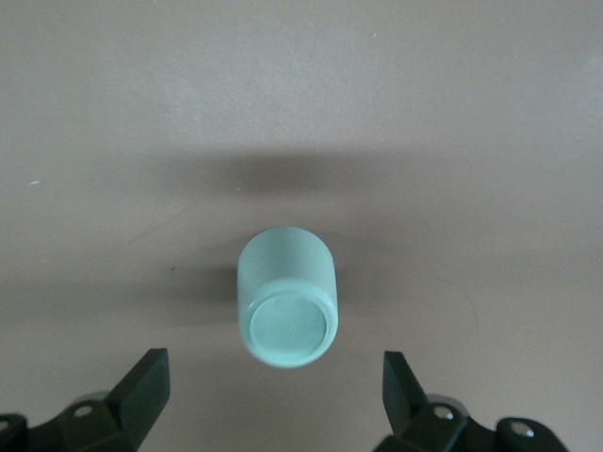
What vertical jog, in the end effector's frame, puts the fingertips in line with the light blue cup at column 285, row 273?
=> Up 28 mm.
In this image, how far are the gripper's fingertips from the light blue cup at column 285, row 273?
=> 57 mm.
